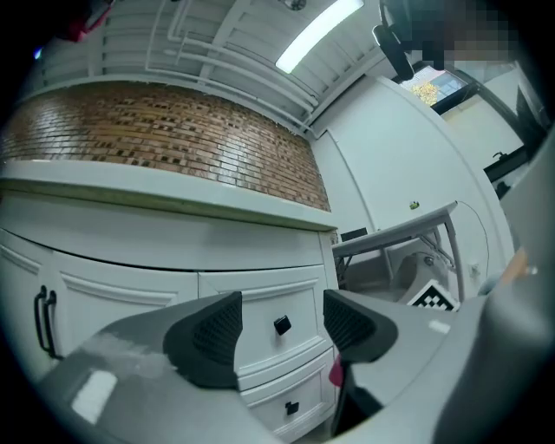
Who's closer to the camera, pixel [326, 199] or pixel [354, 173]?
Pixel [354, 173].
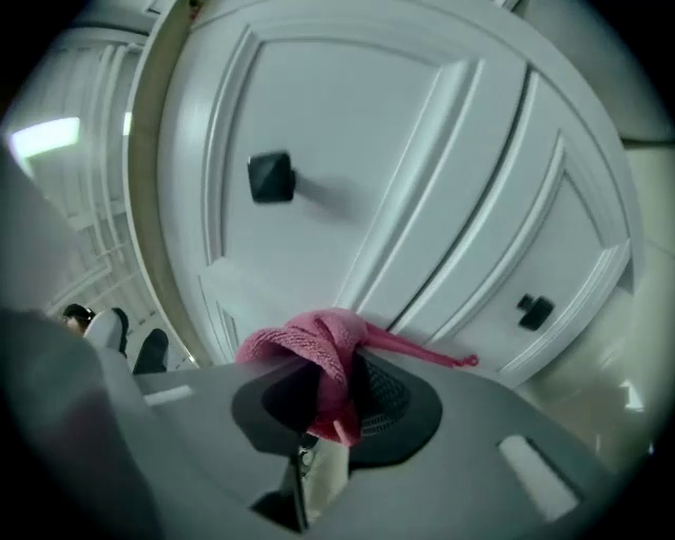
Who's closer to the camera, pixel [206, 255] or pixel [301, 168]?
Pixel [301, 168].
